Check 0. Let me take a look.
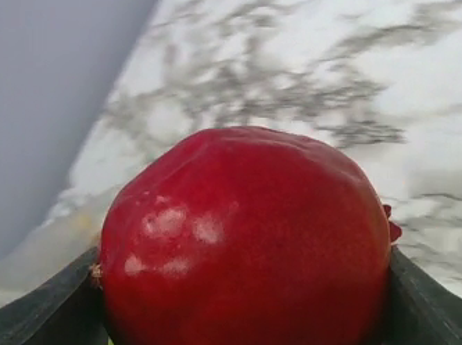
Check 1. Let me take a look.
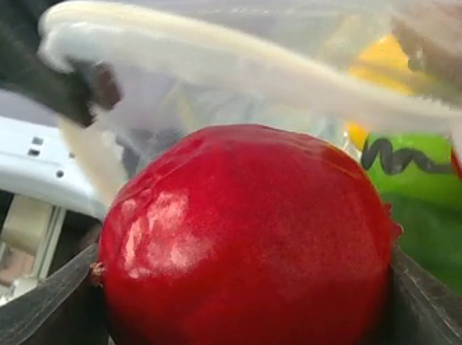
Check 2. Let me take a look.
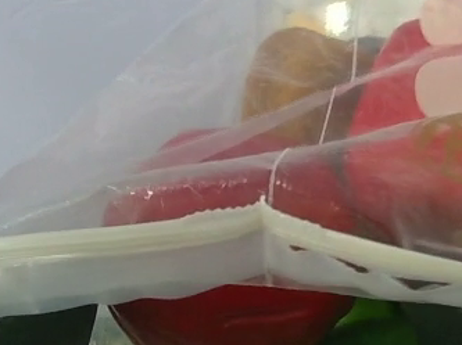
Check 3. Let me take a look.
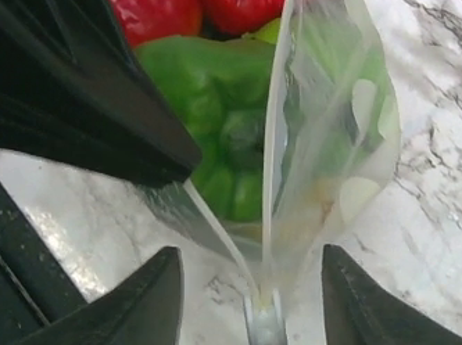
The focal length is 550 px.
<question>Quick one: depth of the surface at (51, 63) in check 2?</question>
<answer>61 cm</answer>
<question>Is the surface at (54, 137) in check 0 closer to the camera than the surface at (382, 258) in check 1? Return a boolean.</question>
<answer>false</answer>
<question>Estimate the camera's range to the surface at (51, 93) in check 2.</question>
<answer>62 cm</answer>
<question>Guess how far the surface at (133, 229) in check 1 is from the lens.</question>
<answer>11 cm</answer>
